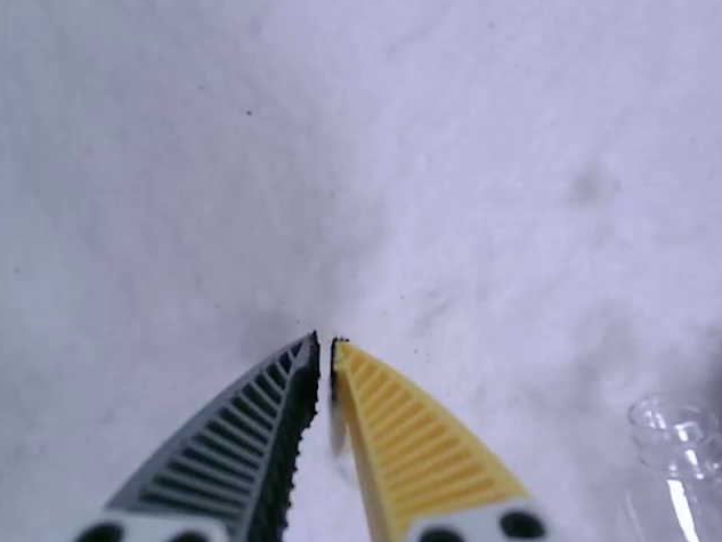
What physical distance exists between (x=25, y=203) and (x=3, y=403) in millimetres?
50

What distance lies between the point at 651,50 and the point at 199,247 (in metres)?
0.13

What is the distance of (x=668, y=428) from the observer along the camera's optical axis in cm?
14.8

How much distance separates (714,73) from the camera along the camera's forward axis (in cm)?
14.2

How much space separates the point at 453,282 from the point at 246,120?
0.07 meters

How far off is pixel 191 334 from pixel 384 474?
6.5 cm

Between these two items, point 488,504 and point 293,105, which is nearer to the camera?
point 488,504

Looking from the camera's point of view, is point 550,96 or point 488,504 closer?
point 488,504

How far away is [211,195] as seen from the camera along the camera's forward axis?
130mm

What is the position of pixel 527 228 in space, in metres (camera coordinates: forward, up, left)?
(0.139, 0.011, -0.045)

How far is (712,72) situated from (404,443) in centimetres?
13.2

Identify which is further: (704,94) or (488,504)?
(704,94)

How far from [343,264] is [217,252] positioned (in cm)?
3.2

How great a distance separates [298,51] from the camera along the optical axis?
0.425 ft

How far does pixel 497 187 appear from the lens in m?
0.14

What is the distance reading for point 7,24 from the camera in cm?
12.3

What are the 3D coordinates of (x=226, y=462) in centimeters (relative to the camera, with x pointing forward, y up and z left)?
(8.9, -3.3, 2.3)

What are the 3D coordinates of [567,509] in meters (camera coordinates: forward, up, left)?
(0.147, -0.068, -0.059)

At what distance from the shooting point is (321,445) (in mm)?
134

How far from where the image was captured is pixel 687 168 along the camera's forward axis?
143mm

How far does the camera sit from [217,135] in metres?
0.13
